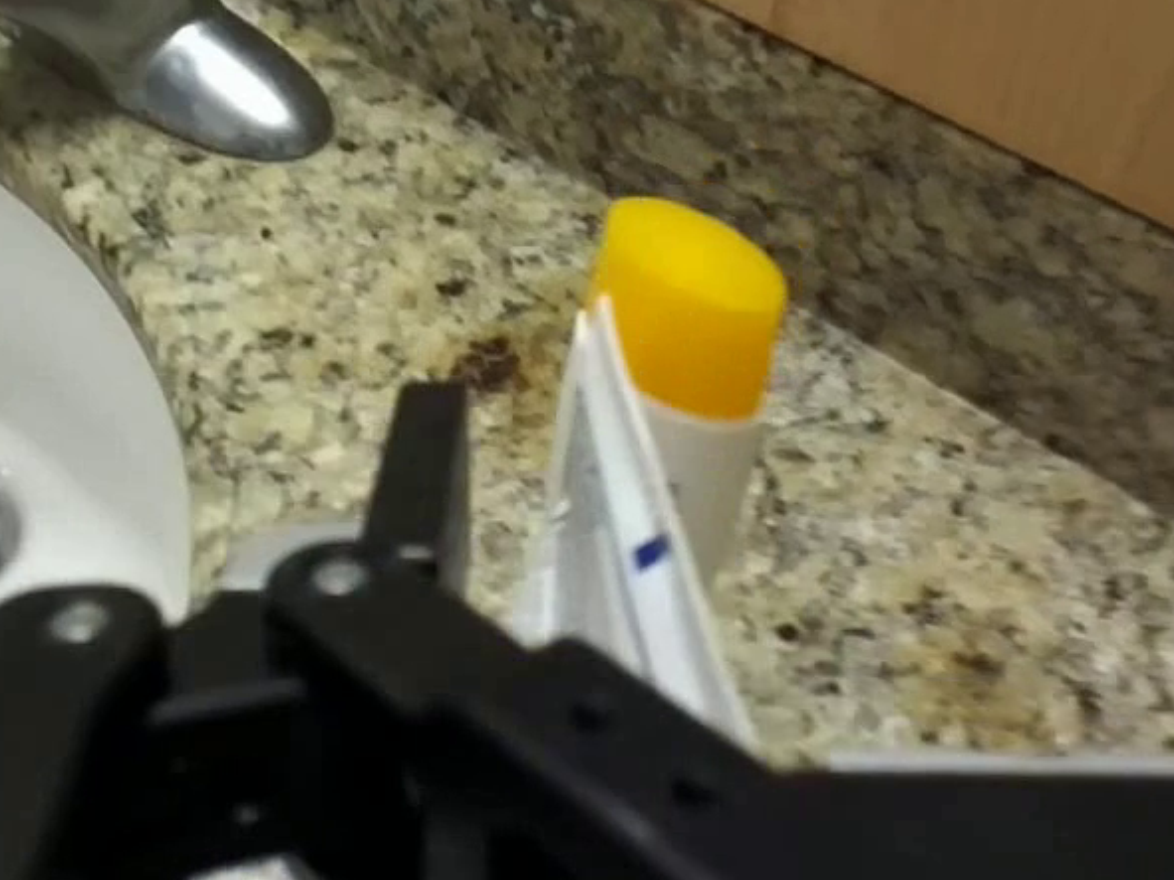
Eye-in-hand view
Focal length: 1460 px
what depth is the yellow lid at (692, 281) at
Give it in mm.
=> Roughly 252 millimetres.
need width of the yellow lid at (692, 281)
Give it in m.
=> Roughly 0.035 metres.
